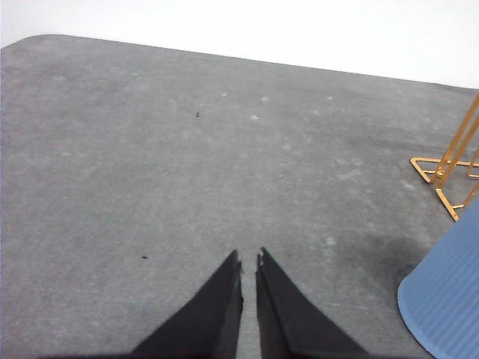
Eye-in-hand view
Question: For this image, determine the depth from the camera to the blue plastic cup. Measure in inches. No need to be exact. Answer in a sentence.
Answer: The depth is 8 inches.

